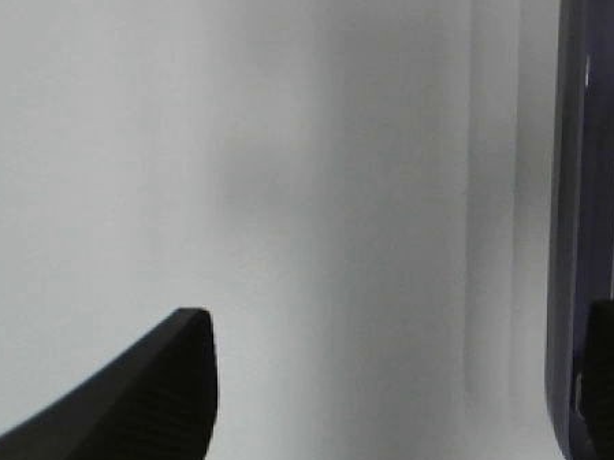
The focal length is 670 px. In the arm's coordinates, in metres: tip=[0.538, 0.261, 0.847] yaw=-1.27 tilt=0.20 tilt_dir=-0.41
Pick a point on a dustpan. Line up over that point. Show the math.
Dustpan: at (605, 152)
Spot straight below the gripper: (344, 185)
Gap right in the image ≈ 0.099 m
Gap up in the image ≈ 0.012 m
Image right, in the arm's axes = (cos(yaw), sin(yaw)) = (cos(-1.27), sin(-1.27)) = (0.296, -0.955)
Image up, in the arm's axes = (-sin(yaw), cos(yaw)) = (0.955, 0.296)
Move = gap right * image right + gap up * image up = 0.099 * (0.296, -0.955) + 0.012 * (0.955, 0.296) = (0.041, -0.091) m
Target = tip + move = (0.538, 0.261) + (0.041, -0.091) = (0.579, 0.170) m
Distance to move = sqrt(0.041^2 + (-0.091)^2) = 0.100 m
Already lined up (within 0.02 m)? 0.100 >= 0.02, so no
